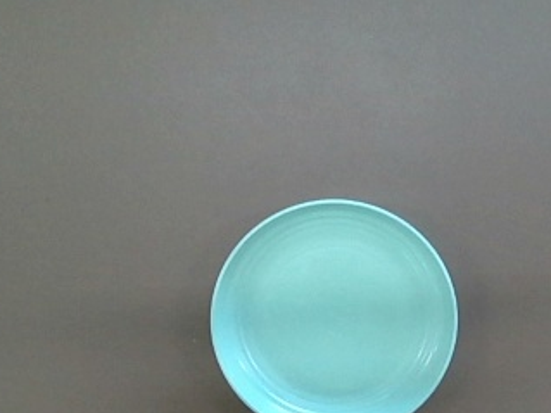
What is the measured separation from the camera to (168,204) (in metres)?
0.56

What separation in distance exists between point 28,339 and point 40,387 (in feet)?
0.14

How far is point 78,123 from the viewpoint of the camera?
22.00 inches

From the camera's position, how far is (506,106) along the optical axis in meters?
0.53

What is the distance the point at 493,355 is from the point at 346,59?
0.890 feet

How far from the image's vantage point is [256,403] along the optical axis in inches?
21.16

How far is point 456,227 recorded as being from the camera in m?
0.54

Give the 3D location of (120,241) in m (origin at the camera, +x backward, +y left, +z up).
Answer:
(-0.562, 0.126, -0.030)

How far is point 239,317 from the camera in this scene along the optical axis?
1.789 feet

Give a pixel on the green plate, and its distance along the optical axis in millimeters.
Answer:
(334,318), 547 millimeters

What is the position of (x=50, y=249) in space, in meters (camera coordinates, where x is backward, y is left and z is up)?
(-0.567, 0.183, -0.037)

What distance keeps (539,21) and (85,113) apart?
366 mm

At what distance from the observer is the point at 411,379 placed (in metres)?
0.53

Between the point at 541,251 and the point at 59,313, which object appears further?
the point at 59,313

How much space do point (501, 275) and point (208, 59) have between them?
0.964 feet

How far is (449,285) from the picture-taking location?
1.681ft
